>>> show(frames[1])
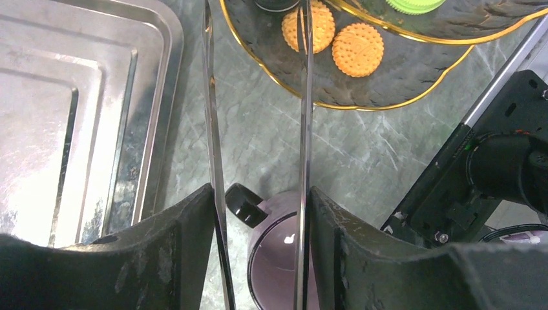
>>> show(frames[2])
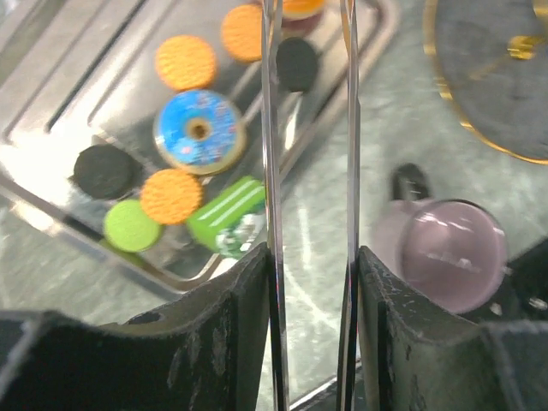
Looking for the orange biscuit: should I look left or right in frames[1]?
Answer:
Right.
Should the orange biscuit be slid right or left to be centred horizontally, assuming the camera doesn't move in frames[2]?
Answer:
Right.
